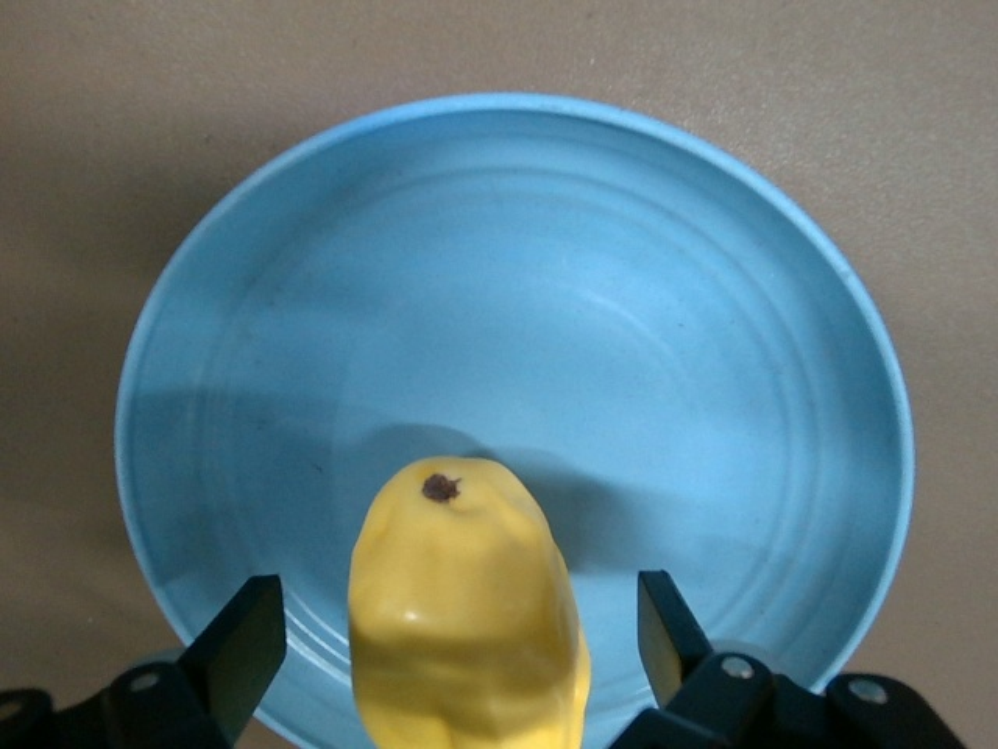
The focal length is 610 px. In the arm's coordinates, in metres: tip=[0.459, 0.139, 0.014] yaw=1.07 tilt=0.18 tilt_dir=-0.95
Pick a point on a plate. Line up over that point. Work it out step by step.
Plate: at (552, 287)
Where the gripper would land: (462, 596)
Offset right in the image ≈ 0.023 m
Offset up in the image ≈ 0.082 m
Image right, in the arm's axes = (cos(yaw), sin(yaw)) = (cos(1.07), sin(1.07)) = (0.480, 0.877)
Image up, in the arm's axes = (-sin(yaw), cos(yaw)) = (-0.877, 0.480)
Move = offset right × image right + offset up × image up = 0.023 × (0.480, 0.877) + 0.082 × (-0.877, 0.480) = (-0.061, 0.060) m
New position = tip + move = (0.459, 0.139) + (-0.061, 0.060) = (0.398, 0.199) m
Distance to move = √((-0.061)² + 0.060²) = 0.086 m
Lined up before moving (within 0.02 m)? 0.086 ≥ 0.02, so no
